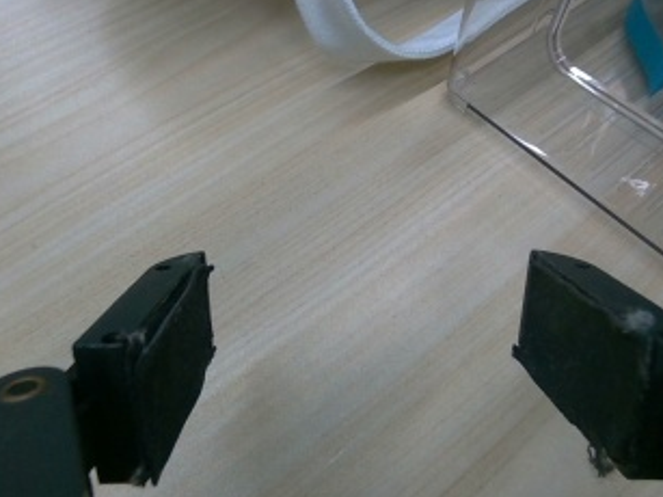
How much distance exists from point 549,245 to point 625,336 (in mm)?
86

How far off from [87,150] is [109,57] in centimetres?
5.1

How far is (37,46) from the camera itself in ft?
0.647

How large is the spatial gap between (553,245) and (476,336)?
0.041 meters

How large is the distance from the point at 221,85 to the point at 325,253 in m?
0.086

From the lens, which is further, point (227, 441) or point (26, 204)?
point (26, 204)

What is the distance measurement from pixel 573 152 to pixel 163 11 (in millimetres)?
181

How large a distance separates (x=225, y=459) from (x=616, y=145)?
16.3 cm

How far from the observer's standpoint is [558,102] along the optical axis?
0.576 feet

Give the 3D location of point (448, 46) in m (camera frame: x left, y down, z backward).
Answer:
(-0.046, -0.080, -0.185)

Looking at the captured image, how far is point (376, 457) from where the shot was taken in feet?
0.385

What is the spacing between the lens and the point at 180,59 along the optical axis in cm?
19.1

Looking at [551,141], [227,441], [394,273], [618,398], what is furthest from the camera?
[551,141]

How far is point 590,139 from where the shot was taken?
16.6 cm

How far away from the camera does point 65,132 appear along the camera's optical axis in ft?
0.565

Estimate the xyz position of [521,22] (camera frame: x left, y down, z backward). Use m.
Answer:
(-0.080, -0.095, -0.195)

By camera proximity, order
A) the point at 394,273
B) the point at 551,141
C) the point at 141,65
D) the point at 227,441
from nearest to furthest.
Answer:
the point at 227,441
the point at 394,273
the point at 551,141
the point at 141,65

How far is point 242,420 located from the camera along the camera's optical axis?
122mm

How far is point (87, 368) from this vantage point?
0.064 metres

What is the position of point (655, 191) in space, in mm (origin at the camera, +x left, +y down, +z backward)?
(-108, -19, -155)

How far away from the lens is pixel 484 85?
7.09 inches

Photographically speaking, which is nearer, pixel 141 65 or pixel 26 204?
pixel 26 204

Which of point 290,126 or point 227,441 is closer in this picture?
point 227,441
